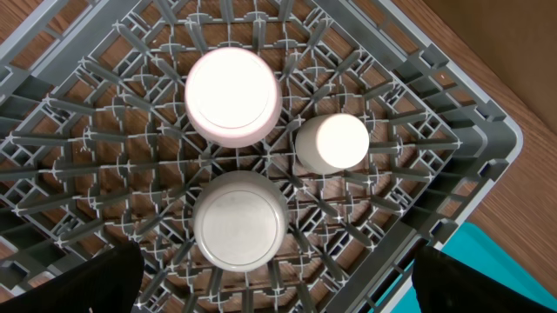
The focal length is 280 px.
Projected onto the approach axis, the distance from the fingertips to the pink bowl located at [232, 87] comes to nine inches.
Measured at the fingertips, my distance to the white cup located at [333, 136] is eight inches.
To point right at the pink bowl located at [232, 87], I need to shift two inches left and zero inches up.
